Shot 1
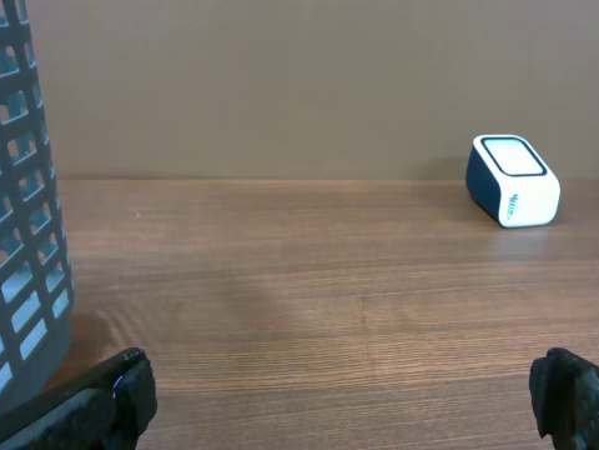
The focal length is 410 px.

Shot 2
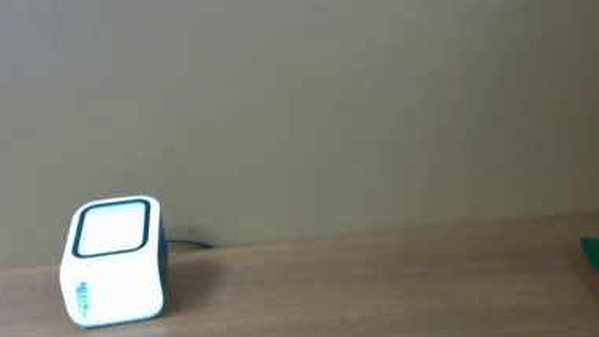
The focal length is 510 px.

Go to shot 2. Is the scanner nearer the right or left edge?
left
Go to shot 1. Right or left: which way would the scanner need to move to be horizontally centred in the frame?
left
